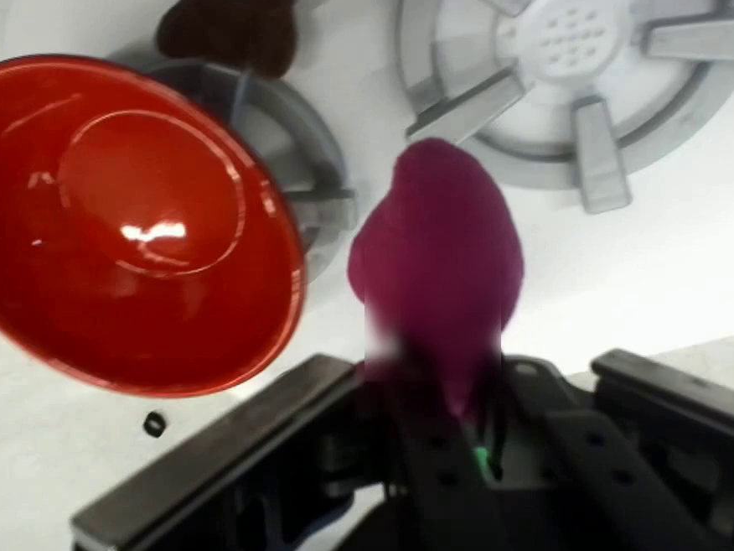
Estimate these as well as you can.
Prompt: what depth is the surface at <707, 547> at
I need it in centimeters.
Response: 7.6

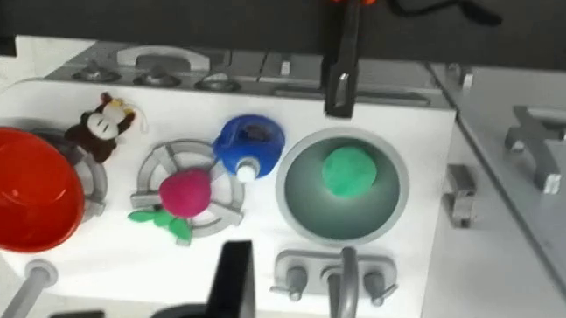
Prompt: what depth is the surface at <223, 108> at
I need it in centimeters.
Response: 76.1

